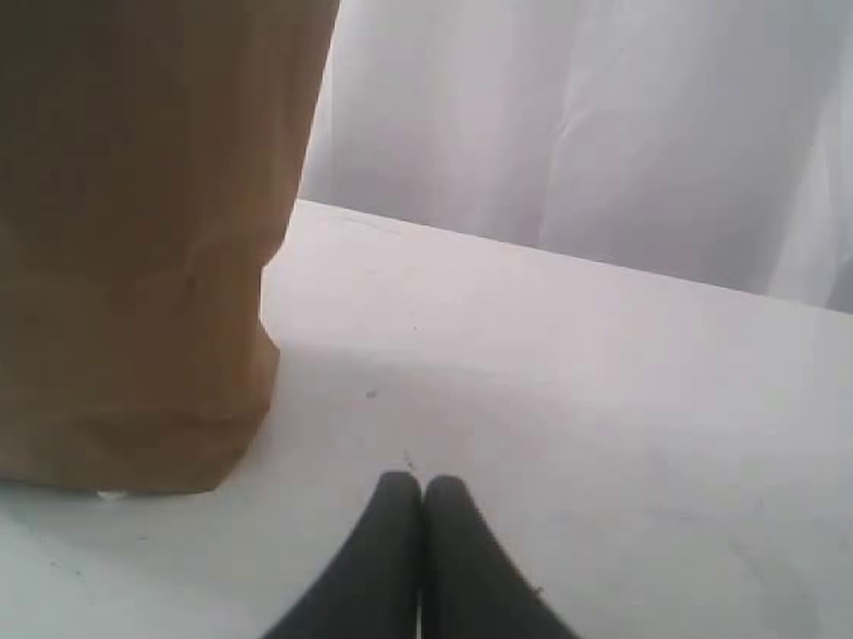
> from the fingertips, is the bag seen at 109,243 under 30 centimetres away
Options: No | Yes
Yes
